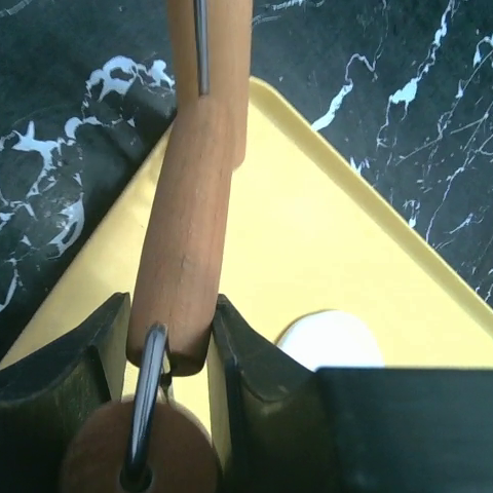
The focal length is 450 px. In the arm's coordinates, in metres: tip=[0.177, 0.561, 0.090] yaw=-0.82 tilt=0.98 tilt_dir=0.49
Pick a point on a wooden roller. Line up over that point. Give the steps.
Wooden roller: at (188, 248)
Where the gripper would land: (165, 303)
Offset right in the picture ≈ -0.002 m
Offset up in the picture ≈ 0.017 m
Picture right, in the arm's axes = (cos(yaw), sin(yaw)) = (cos(-0.82), sin(-0.82)) = (0.682, -0.731)
Picture up, in the arm's axes = (-sin(yaw), cos(yaw)) = (0.731, 0.682)
Move = offset right · picture right + offset up · picture up = -0.002 · (0.682, -0.731) + 0.017 · (0.731, 0.682) = (0.011, 0.013) m
New position = tip + move = (0.177, 0.561) + (0.011, 0.013) = (0.188, 0.574) m
Distance to move = √(0.011² + 0.013²) = 0.017 m
Lined up to begin with (within 0.02 m)? 0.017 < 0.02, so yes
